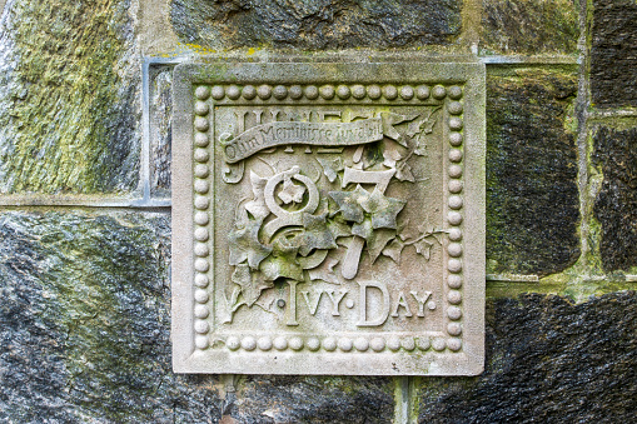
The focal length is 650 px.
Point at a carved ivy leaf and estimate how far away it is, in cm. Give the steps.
Pixel: (248, 245)
Edge pixels: (247, 222), (252, 268)
Size in pixels = √((252 − 247)² + (268 − 222)²) = 46 px
True size ≈ 7.4 cm
Depth = focal length × true size / size in pixels = 650 × 7.4 / 46 = 104.6 cm
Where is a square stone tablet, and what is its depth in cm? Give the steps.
Pixel: (328, 218)
Edge pixels: (173, 260), (483, 178)
Size in pixels = √((483 − 173)² + (260 − 178)²) = 321 px
True size ≈ 51.5 cm
Depth = focal length × true size / size in pixels = 650 × 51.5 / 321 = 104.3 cm
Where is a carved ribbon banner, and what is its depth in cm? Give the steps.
Pixel: (302, 135)
Edge pixels: (224, 145), (382, 128)
Size in pixels = √((382 − 224)² + (145 − 128)²) = 159 px
True size ≈ 25.2 cm
Depth = focal length × true size / size in pixels = 650 × 25.2 / 159 = 103.0 cm
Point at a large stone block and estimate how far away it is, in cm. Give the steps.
Pixel: (532, 173)
Edge pixels: (529, 70), (532, 273)
Size in pixels = √((532 − 529)² + (273 − 70)²) = 203 px
True size ≈ 32.8 cm
Depth = focal length × true size / size in pixels = 650 × 32.8 / 203 = 105.0 cm
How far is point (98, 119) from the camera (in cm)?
106.6
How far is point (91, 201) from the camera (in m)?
1.065
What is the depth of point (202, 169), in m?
1.036
